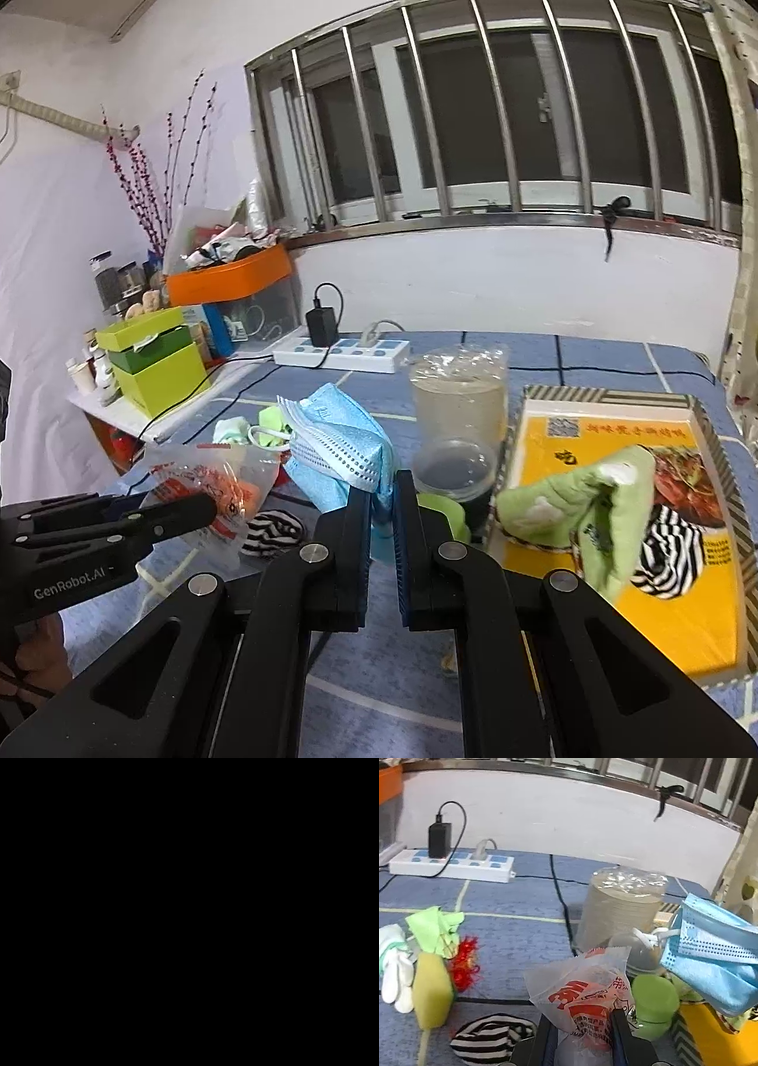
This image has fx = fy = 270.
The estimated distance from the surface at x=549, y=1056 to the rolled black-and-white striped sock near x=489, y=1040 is 14.0 cm.
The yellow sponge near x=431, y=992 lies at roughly 20.1 cm from the camera.
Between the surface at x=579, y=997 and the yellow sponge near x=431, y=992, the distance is 16.1 cm.
